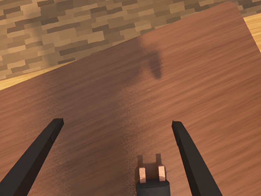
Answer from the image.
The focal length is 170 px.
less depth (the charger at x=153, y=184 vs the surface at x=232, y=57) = The charger at x=153, y=184.
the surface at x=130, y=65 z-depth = 8.6 in.
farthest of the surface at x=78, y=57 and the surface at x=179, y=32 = The surface at x=78, y=57.
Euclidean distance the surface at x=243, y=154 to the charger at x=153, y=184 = 4.8 in.
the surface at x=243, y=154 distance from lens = 8.5 in.
